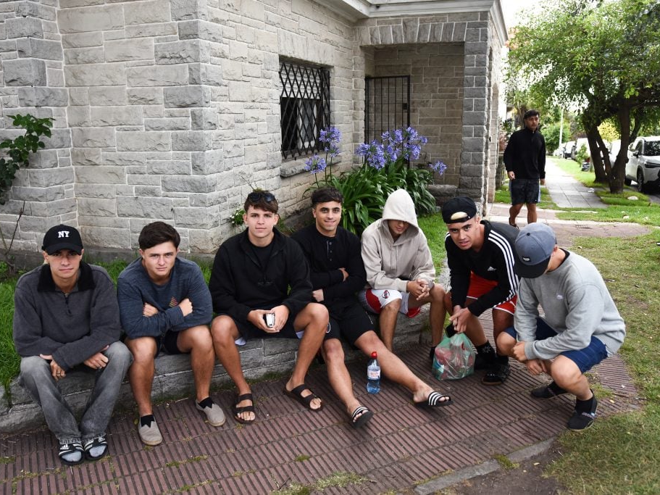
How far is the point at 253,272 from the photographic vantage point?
13.0 feet

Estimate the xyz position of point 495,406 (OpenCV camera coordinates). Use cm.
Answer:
(113, 108, 398)

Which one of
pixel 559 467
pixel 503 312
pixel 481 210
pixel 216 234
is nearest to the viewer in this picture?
pixel 559 467

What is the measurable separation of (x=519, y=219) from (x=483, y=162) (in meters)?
1.49

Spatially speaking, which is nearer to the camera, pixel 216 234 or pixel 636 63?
pixel 216 234

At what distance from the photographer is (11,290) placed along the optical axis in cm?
500

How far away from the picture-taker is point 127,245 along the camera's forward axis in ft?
19.7

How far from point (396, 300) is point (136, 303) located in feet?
6.11

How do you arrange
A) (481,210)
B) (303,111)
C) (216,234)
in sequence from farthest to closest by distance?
(481,210) → (303,111) → (216,234)

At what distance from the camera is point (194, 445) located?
3.48 meters

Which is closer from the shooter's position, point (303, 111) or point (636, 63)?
point (303, 111)

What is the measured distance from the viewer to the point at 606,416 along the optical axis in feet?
12.4

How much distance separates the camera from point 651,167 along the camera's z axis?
55.4 ft

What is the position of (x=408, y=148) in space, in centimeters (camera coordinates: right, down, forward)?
(122, -154, 910)

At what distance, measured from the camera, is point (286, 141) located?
7.84 m

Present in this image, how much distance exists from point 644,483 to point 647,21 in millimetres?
7278

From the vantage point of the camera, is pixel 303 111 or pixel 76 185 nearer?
pixel 76 185

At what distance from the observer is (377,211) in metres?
7.60

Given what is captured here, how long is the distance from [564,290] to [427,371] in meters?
1.38

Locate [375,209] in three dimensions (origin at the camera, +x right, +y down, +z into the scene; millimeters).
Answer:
(591, -488, 7557)

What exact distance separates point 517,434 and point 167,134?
13.2 feet

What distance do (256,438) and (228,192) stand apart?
303 cm

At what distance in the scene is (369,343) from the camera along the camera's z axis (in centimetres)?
415
